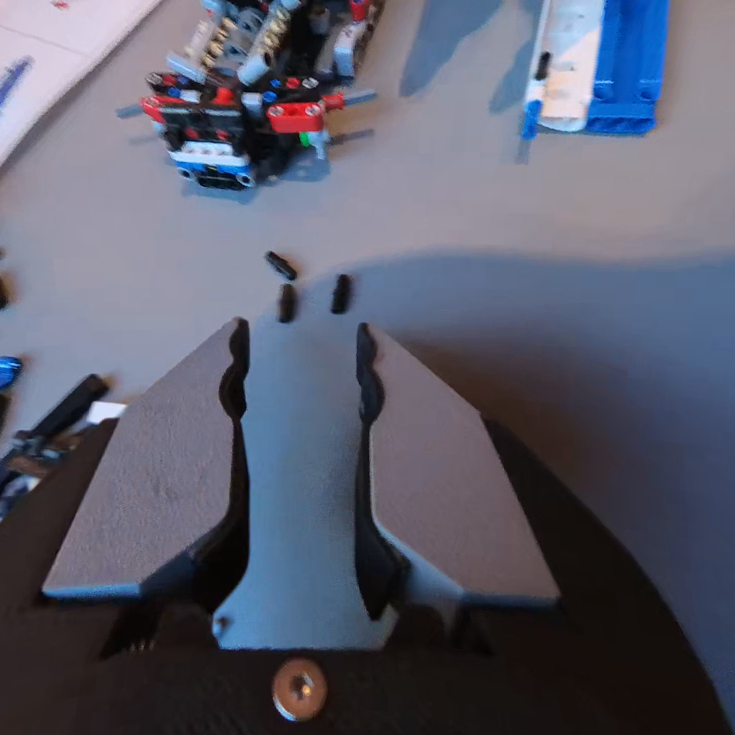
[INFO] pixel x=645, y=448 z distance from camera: 0.16 m
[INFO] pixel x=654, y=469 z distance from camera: 0.15 m
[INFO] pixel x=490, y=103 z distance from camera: 0.21 m
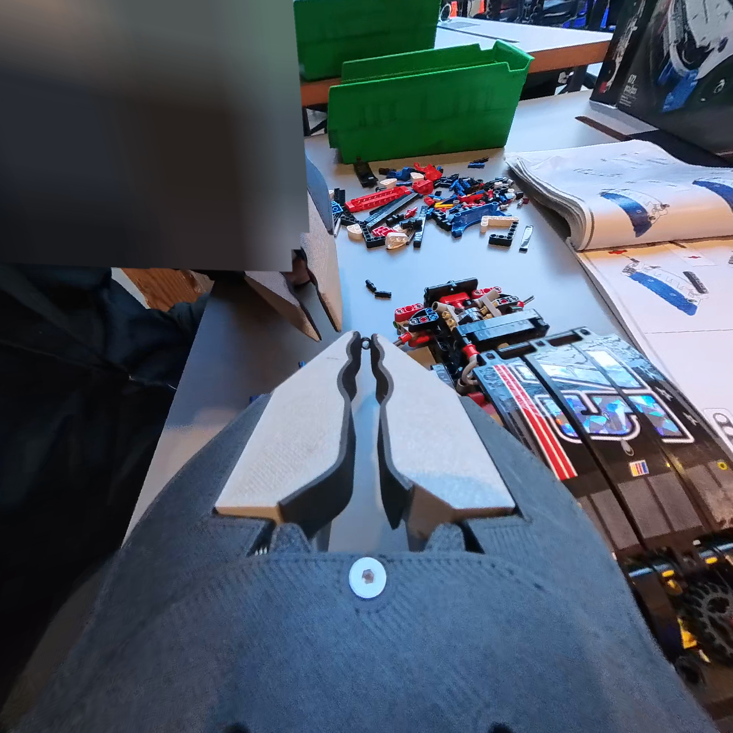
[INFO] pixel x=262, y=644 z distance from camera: 0.04 m
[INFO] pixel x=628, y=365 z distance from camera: 0.14 m
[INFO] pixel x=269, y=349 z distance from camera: 0.27 m
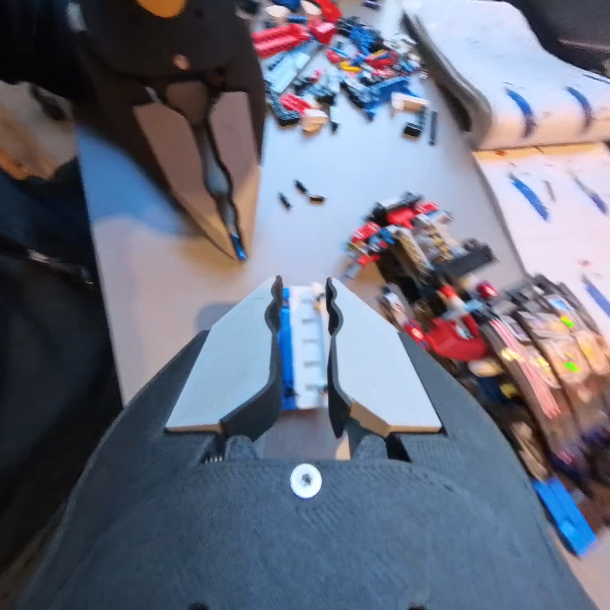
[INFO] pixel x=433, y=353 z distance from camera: 0.20 m
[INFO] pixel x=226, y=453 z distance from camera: 0.06 m
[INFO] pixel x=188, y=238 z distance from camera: 0.21 m
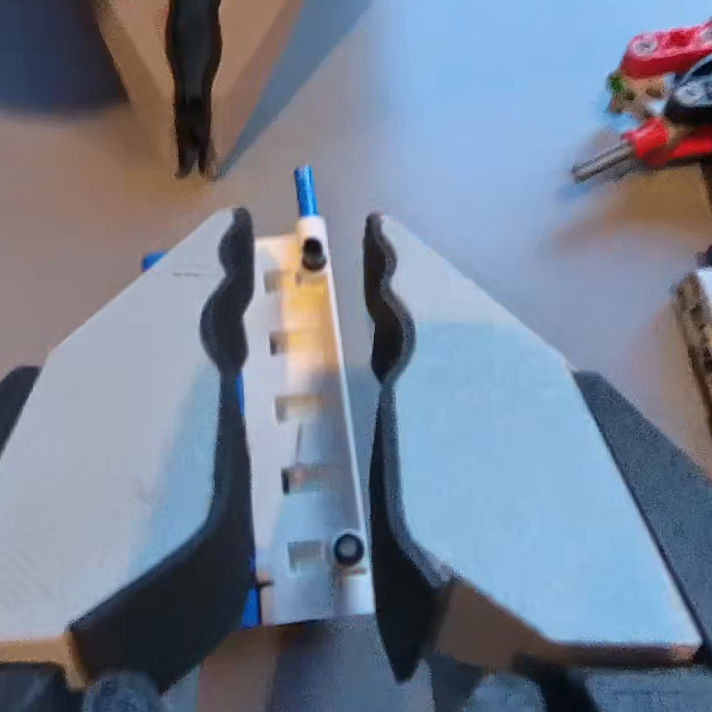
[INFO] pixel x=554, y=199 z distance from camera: 0.19 m
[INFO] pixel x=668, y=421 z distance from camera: 0.17 m
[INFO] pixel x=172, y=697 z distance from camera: 0.16 m
